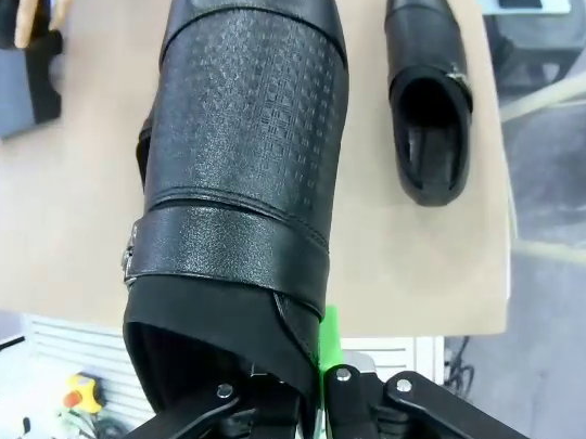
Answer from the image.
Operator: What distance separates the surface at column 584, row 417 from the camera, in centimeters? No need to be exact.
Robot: 111
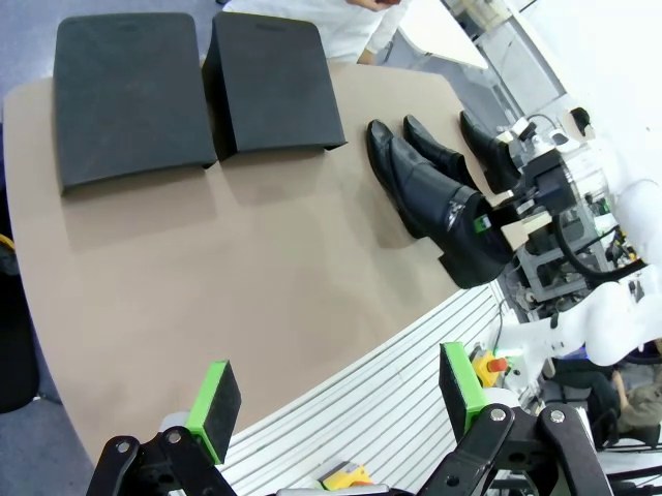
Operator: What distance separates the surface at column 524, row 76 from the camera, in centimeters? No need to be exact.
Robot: 304
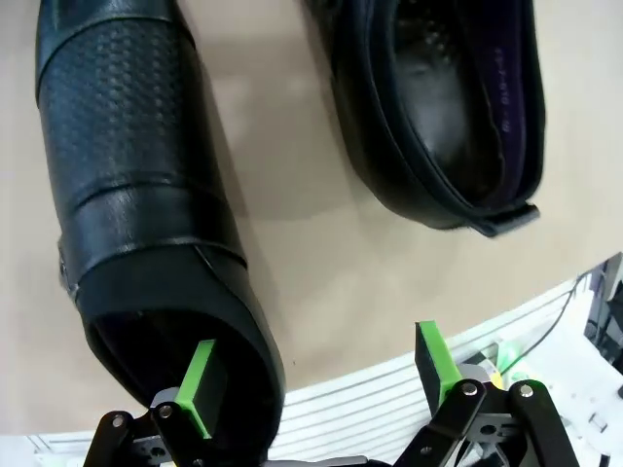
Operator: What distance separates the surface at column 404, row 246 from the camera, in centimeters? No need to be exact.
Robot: 23
